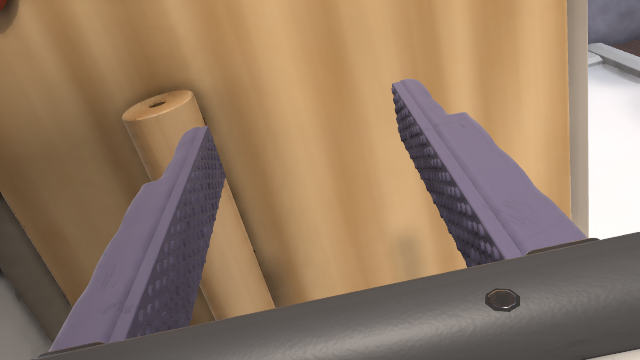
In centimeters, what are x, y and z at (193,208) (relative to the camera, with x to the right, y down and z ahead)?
(-4.0, 0.9, 15.9)

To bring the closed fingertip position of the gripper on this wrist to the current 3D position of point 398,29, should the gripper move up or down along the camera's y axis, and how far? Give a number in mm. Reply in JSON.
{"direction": "up", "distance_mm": 66}

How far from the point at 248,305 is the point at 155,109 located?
13.6 cm

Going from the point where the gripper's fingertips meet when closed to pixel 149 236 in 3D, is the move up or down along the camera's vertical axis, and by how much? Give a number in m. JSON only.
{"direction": "down", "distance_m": 0.035}

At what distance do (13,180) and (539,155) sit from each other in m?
0.34

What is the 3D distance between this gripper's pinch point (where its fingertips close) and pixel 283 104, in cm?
10.0

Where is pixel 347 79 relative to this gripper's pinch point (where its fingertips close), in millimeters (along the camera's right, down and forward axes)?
(22, -39, 92)

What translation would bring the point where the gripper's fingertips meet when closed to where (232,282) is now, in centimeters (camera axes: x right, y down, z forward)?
(-4.8, 8.3, 10.4)

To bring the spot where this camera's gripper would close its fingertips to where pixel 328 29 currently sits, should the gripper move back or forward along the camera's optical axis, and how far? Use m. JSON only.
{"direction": "forward", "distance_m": 0.078}

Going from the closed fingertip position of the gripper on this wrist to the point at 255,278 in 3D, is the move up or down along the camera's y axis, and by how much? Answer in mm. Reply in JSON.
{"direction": "down", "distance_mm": 83}

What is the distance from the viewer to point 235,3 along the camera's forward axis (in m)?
0.28

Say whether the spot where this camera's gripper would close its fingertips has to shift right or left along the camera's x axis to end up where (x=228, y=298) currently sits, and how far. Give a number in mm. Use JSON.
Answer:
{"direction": "left", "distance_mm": 51}

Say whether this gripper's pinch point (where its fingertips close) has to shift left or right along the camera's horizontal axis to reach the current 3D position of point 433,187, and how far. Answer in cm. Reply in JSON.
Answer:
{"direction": "right", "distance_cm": 4.0}

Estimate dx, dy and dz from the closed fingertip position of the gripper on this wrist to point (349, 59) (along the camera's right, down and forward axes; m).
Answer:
(0.023, -0.050, 0.087)

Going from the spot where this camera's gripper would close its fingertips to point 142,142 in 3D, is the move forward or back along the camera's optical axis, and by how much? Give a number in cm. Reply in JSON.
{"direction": "forward", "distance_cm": 6.1}

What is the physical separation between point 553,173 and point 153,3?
0.889ft

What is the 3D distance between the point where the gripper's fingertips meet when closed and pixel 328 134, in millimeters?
108

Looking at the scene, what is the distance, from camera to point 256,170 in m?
0.32

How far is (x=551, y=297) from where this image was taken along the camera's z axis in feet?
0.23

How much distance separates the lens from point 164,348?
78 millimetres
